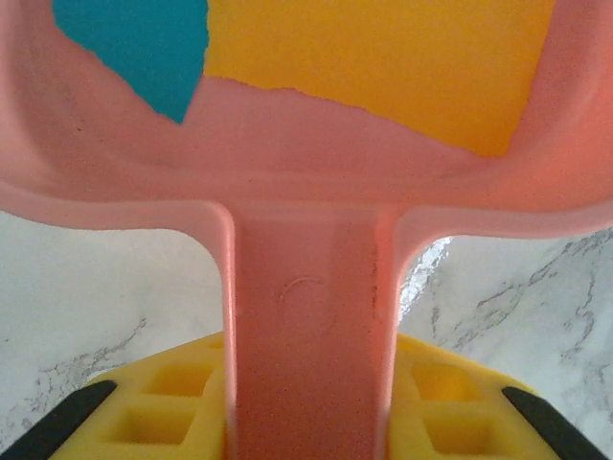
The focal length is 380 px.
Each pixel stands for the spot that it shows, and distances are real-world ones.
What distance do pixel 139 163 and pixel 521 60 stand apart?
0.293 ft

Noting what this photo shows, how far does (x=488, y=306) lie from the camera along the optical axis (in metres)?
0.12

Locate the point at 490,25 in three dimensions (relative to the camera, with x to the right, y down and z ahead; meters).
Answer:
(0.042, -0.046, 0.083)

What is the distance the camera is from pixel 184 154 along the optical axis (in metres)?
0.09

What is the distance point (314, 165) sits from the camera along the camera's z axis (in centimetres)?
8.6

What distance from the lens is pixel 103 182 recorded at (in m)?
0.07

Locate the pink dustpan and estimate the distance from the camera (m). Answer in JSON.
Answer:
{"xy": [306, 144], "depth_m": 0.086}

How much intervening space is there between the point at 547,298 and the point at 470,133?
0.221 ft

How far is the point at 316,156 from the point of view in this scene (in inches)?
3.40

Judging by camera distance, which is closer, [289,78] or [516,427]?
[516,427]

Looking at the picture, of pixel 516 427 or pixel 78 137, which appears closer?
pixel 516 427

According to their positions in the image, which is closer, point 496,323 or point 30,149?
point 30,149

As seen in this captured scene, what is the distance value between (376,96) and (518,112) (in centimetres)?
3.3

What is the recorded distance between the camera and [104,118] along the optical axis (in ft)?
0.27

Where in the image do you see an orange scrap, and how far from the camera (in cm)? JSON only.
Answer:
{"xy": [383, 57], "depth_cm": 8.5}

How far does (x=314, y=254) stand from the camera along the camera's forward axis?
5.6 centimetres

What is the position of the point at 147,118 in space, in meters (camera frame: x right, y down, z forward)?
(-0.036, -0.025, 0.085)

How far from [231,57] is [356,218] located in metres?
0.05

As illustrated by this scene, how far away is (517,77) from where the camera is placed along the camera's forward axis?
8.5cm
